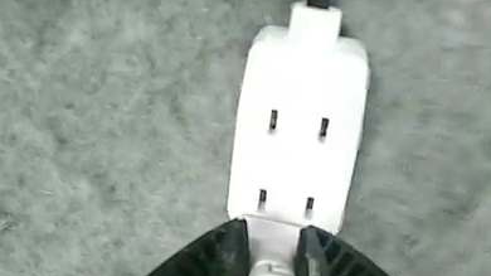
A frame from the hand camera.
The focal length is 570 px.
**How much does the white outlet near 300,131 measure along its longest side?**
53 millimeters.

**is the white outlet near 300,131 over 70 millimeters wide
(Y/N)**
N

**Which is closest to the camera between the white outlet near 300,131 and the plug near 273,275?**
It's the plug.

